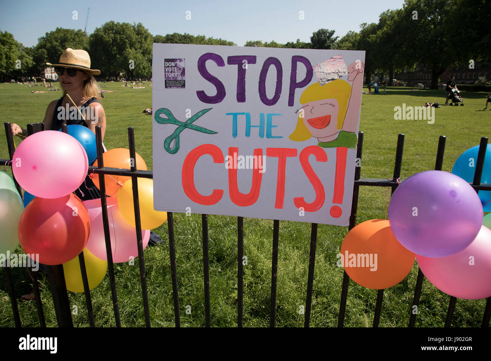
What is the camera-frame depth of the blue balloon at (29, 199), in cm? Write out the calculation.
Edges: (34, 195), (24, 206)
Actual span across the view ≈ 10.0 cm
Span in pixels = √((34 - 24)² + (206 - 195)²) = 15 px
Focal length ≈ 310 px
Depth = focal length × actual span / span in pixels = 310 × 10.0 / 15 = 206.7 cm
